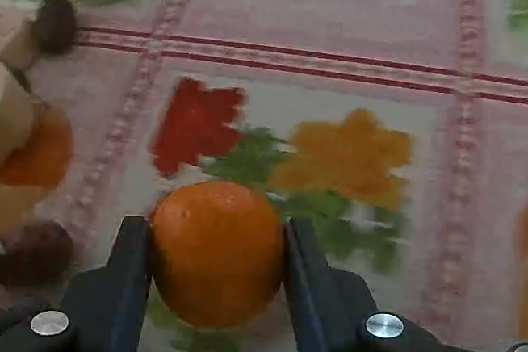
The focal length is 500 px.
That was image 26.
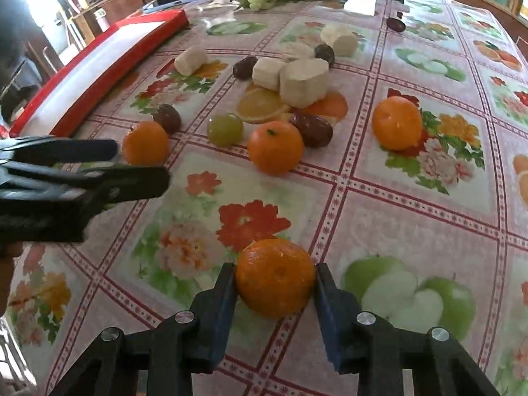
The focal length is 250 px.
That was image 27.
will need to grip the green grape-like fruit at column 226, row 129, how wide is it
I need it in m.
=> 0.025 m
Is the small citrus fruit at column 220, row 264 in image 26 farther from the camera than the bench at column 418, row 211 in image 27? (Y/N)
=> N
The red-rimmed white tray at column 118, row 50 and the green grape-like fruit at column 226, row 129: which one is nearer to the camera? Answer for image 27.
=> The green grape-like fruit
